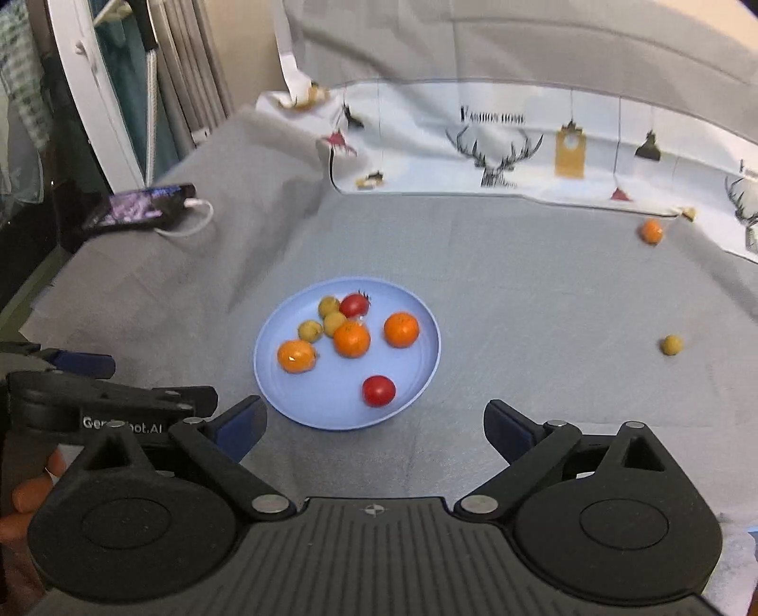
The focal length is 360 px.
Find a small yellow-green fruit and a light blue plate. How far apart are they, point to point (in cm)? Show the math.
Small yellow-green fruit: pixel (672, 345), depth ≈ 32.3 cm
Light blue plate: pixel (294, 408), depth ≈ 34.6 cm
Gap in the image plane ≈ 44.9 cm
Depth gap = 34.6 - 32.3 = 2.3 cm
Total distance = √(gap in the image plane² + depth gap²) = √(44.9² + 2.3²) = 45.0 cm
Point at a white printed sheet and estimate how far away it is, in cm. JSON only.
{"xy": [521, 142], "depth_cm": 58.5}
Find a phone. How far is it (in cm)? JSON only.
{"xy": [140, 209], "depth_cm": 34.7}
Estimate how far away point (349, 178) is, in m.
0.657
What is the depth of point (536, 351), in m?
0.368
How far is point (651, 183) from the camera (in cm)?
51.4
